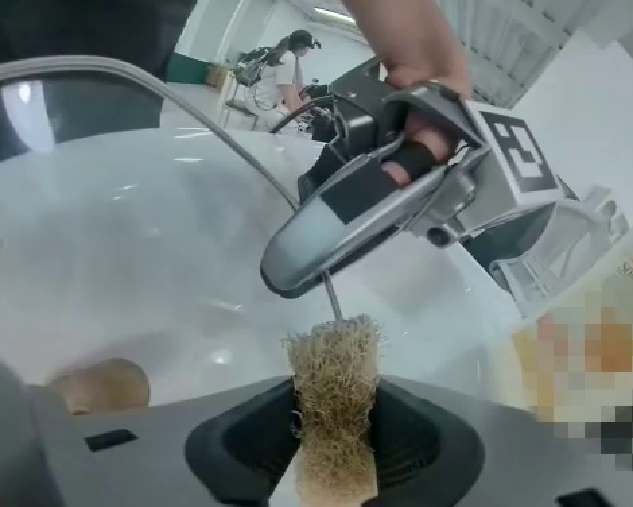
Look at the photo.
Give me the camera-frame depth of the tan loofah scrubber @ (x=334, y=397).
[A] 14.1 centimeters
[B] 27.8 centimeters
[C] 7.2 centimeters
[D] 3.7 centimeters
C
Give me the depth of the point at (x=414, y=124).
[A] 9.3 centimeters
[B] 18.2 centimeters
A
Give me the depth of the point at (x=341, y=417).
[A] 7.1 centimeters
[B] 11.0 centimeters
A
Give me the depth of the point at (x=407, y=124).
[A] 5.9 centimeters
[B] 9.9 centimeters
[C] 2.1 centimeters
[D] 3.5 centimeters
B
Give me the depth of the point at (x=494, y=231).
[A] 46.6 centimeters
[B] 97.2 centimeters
B
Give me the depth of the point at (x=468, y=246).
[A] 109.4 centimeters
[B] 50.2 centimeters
A
